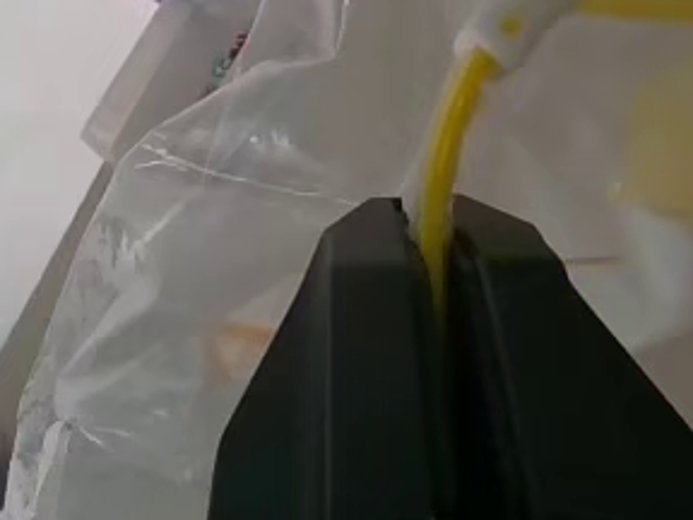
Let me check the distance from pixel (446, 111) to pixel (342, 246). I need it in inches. Roughly 0.6 inches.
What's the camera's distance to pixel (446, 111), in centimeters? It's 8.4 centimeters away.
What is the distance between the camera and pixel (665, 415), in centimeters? It's about 6.8 centimeters away.
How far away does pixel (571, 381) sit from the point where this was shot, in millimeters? Depth: 69 millimeters.
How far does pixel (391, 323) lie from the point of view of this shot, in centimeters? The depth is 7.2 centimeters.
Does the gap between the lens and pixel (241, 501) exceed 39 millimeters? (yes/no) yes
